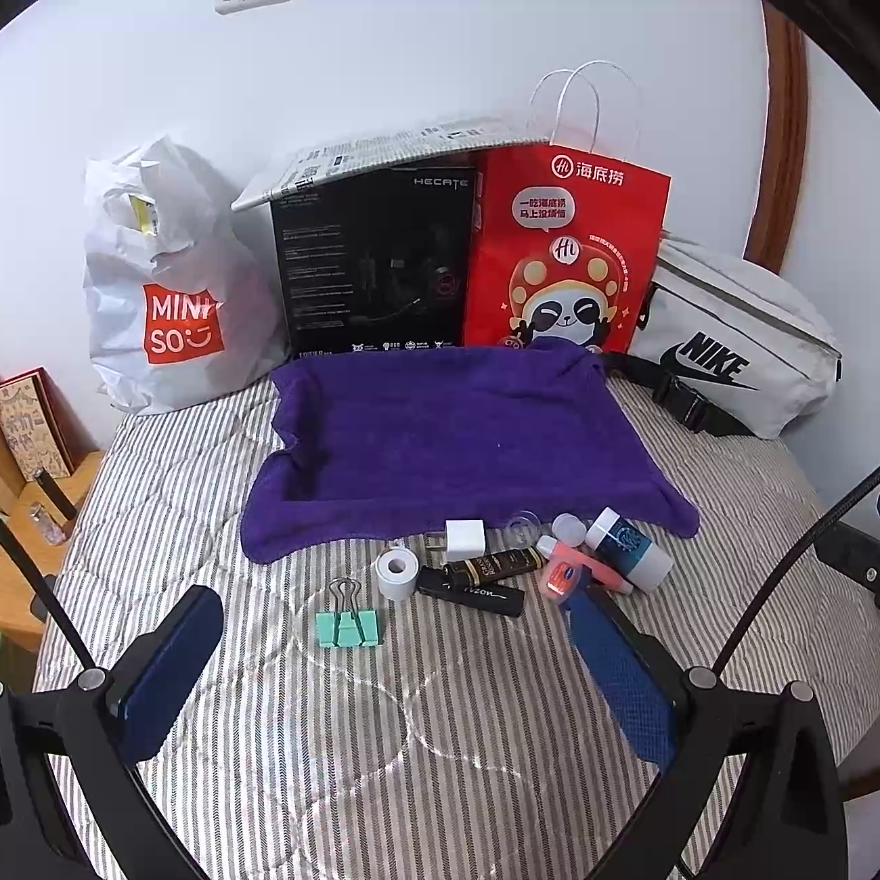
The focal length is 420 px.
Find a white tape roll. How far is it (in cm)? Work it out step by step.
Location: (397, 573)
Opposite edges: (397, 547), (397, 600)
Size in pixels = 600 - 547 = 53 px
Real size ~ 3.9 cm
Depth = focal length * real size / size in pixels = 420 * 3.9 / 53 = 30.9 cm
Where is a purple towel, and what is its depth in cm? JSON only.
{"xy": [459, 441], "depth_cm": 39.8}
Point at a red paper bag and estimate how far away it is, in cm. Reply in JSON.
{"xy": [568, 251], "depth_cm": 39.1}
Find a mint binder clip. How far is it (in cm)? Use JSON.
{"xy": [348, 628], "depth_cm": 26.9}
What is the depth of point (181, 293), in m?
0.338
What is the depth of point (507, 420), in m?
0.418
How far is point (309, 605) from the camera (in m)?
0.291
